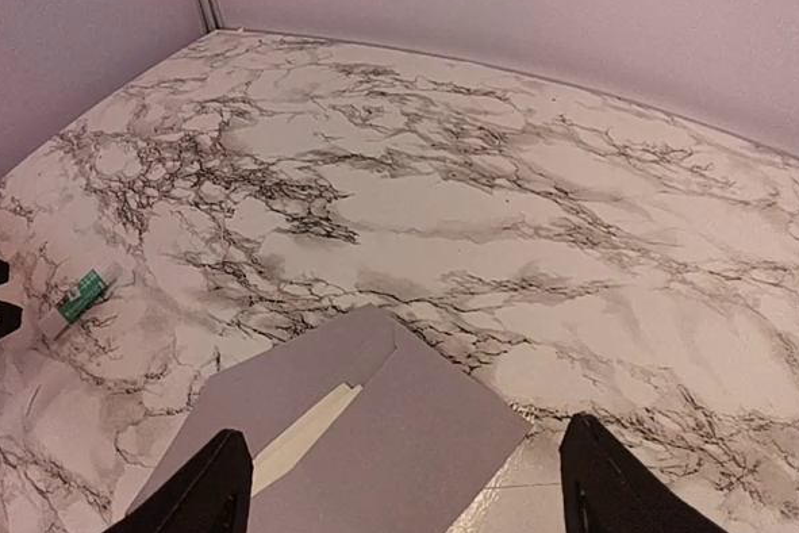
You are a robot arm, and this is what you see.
Relative to the jaws, the side-to-side position of the green-white glue tube is 24.7 cm to the left.
The lateral offset of the envelope from the gripper fingertips is 1.7 cm to the right.
The forward offset of the envelope from the gripper's fingertips along the gripper's axis is 10.4 cm.
Depth-wise, along the approach, the green-white glue tube lies in front of the fingers by 21.6 cm.
